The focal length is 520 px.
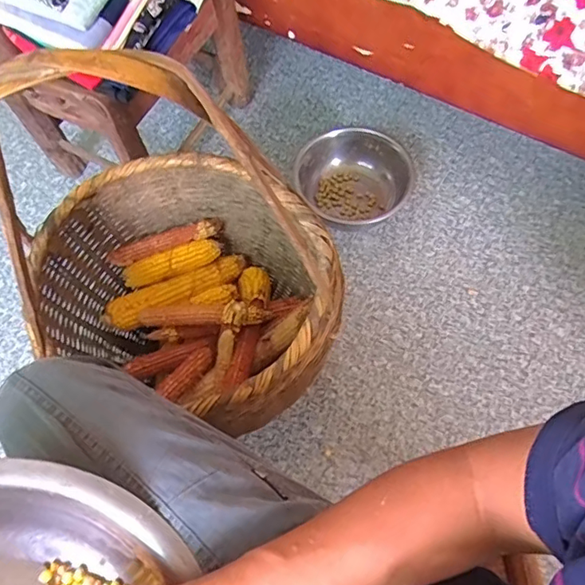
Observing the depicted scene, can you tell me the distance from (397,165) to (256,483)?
747 millimetres

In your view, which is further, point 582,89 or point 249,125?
point 249,125

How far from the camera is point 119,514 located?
0.396m

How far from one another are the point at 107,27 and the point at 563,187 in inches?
35.16

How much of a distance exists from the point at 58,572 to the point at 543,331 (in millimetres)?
816

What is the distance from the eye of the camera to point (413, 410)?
863 millimetres

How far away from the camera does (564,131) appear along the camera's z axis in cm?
86.6

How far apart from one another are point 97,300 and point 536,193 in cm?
86.1

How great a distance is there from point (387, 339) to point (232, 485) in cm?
55.0

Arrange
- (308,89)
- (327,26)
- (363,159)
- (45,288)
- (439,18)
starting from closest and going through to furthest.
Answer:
(45,288)
(439,18)
(327,26)
(363,159)
(308,89)

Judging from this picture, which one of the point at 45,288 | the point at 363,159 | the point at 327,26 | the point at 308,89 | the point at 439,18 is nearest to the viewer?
the point at 45,288

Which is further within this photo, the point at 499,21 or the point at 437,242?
the point at 437,242

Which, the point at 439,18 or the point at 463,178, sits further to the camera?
the point at 463,178

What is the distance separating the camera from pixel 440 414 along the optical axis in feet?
2.816

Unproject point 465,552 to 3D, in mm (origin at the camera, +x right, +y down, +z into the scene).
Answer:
(121, 182, 363)

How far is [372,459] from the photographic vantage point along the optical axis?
2.729 ft

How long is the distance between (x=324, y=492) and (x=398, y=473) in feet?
1.505

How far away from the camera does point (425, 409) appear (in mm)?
864

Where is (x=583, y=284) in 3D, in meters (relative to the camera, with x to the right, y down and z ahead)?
(0.535, -0.014, 0.957)

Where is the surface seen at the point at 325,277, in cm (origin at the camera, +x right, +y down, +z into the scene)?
(4.0, -1.8, 63.0)

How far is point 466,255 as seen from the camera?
992 millimetres

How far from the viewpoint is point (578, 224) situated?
1.021 meters

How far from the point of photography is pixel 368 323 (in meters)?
0.935
